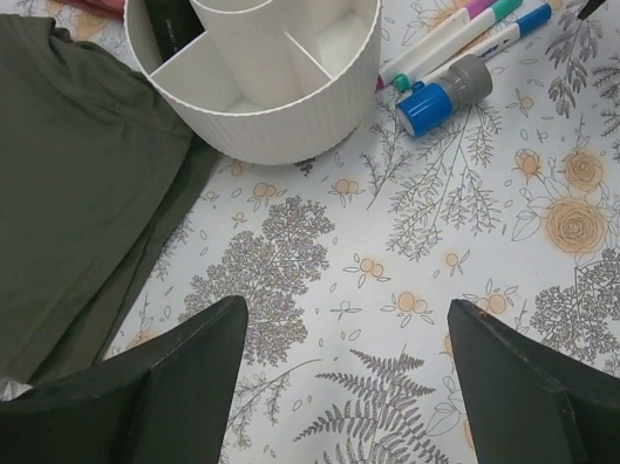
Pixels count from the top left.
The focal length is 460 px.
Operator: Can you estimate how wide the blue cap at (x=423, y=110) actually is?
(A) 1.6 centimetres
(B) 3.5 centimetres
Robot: (B)
